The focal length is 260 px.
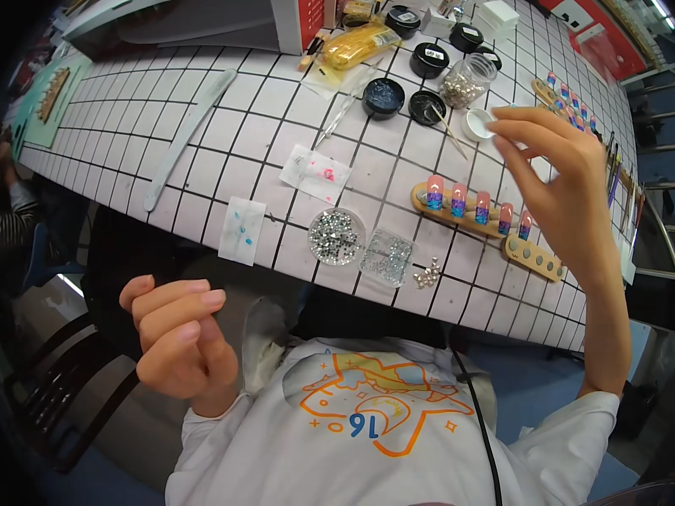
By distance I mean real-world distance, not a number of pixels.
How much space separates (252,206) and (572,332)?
18.26 inches

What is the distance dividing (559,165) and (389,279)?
17.4 cm

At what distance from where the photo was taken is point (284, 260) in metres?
0.23

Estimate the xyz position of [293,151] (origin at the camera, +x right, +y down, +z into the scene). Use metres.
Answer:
(-0.041, -0.093, 0.222)

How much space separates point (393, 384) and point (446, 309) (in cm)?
14.5

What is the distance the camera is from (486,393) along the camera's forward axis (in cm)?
42.0

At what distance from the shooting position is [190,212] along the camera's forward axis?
22.5cm

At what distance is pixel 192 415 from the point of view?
0.26 meters

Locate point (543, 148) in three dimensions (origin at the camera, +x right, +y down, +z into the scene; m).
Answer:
(0.113, -0.061, 0.102)

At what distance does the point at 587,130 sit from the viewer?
0.19 meters

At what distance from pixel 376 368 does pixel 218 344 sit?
25.5cm

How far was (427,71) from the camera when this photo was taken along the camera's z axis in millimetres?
212

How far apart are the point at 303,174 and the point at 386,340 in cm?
35.5

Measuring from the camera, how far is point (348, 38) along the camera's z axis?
0.19 m

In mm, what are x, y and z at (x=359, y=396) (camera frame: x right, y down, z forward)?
(23, 169, 271)

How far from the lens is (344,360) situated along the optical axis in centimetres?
33.7

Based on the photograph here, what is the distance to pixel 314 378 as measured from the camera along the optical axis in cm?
30.4
